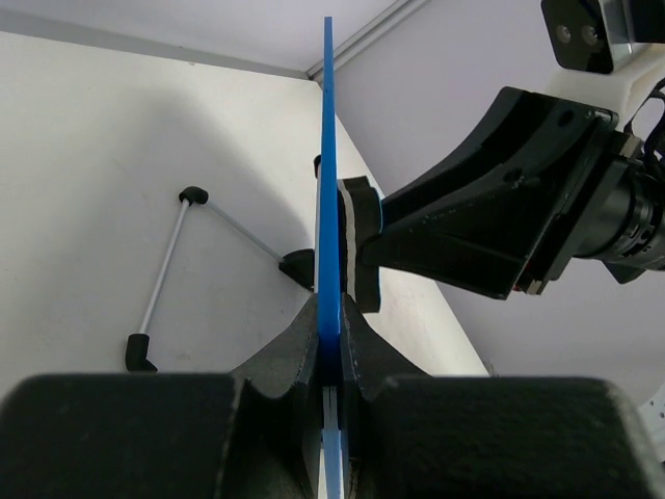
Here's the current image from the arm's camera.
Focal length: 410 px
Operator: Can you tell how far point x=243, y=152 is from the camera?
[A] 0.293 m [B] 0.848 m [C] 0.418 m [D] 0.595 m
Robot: [C]
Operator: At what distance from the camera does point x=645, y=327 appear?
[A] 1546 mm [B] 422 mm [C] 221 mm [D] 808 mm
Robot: [D]
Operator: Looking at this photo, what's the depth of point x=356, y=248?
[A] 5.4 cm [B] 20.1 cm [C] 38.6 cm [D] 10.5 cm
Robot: [B]
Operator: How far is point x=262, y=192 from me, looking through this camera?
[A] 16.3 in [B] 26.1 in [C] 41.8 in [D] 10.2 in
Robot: [A]
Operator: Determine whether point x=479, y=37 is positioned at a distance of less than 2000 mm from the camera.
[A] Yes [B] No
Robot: [A]
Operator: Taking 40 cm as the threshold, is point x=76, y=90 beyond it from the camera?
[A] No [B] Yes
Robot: [A]
